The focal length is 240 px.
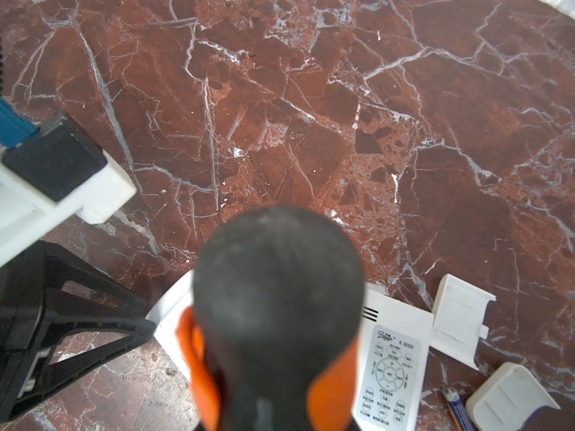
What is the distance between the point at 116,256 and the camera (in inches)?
8.26

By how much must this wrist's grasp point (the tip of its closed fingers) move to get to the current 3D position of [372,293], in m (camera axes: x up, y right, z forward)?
(-0.007, 0.073, 0.102)

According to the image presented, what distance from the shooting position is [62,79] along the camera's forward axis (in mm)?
254

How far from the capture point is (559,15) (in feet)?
0.956

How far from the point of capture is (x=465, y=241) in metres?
0.224

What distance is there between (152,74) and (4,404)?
0.275m

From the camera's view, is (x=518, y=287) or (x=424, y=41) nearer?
(x=518, y=287)

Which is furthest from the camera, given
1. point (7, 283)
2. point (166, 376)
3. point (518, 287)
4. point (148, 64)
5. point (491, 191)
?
point (148, 64)

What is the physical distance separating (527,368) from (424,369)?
3.53 inches

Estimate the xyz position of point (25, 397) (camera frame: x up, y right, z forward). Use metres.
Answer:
(-0.090, -0.138, 0.119)

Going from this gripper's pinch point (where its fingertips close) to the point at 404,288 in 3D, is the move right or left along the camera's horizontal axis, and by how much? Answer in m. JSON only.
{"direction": "right", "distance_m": 0.105}

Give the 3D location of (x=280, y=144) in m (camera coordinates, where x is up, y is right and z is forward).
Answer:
(0.066, -0.008, 0.242)

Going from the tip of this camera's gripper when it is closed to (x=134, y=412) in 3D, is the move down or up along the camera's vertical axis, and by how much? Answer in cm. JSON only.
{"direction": "down", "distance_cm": 9.3}

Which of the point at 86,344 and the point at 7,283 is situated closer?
the point at 7,283

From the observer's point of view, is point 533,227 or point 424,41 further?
point 424,41

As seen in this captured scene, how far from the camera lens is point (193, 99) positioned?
252 mm

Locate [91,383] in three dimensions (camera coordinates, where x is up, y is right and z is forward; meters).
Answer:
(-0.126, -0.158, 0.185)

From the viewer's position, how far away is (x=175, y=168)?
232 mm

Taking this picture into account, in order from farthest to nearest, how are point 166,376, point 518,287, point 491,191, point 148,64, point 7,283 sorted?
point 148,64
point 491,191
point 518,287
point 166,376
point 7,283

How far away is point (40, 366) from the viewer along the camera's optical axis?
0.123 m

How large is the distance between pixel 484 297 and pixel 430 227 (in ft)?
0.213

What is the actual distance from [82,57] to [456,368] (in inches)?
18.26

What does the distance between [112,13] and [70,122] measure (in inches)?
10.79

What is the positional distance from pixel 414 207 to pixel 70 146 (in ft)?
0.822

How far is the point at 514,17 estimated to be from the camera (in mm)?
289

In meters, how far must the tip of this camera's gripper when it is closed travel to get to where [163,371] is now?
0.149

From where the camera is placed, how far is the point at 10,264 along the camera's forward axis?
0.396 feet
